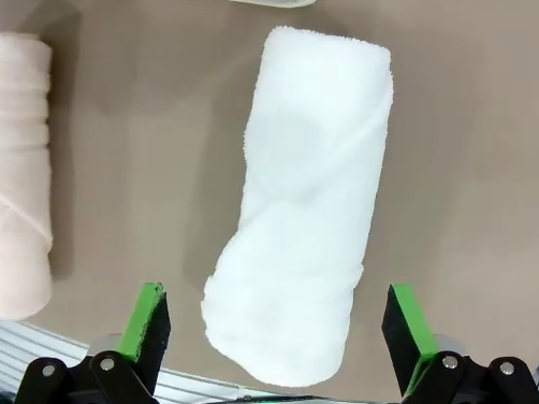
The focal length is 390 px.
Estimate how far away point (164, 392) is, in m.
0.52
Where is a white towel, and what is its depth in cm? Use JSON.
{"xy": [302, 193], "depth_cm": 19.7}
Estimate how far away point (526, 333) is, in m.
0.30
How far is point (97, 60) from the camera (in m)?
0.25
